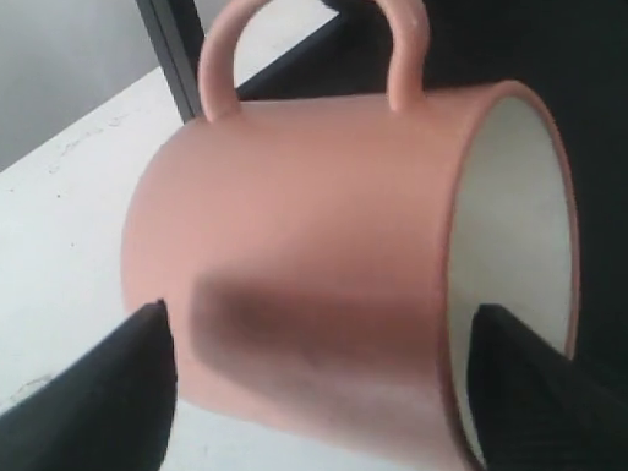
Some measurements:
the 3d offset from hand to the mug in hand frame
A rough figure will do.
right by 0 millimetres; up by 21 millimetres; forward by 3 millimetres
